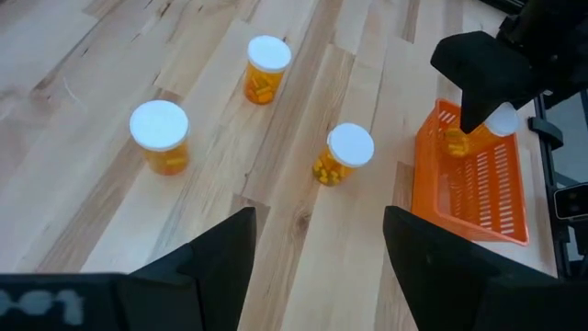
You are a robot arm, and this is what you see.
Someone wants to drag the pill bottle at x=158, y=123 to the white cap at x=350, y=142. Do they drag it right or left in the picture?
=> Right.
Answer farther or closer: relative to the camera, which way must the pill bottle move to reach the orange basket at x=469, y=198?
=> Farther.
The pill bottle stays put; if you carried the orange basket at x=469, y=198 there, would you move it right or left across the image?
=> Left.
Advancing 40 cm: do the gripper fingertips pass the white cap at x=350, y=142?
=> Yep.
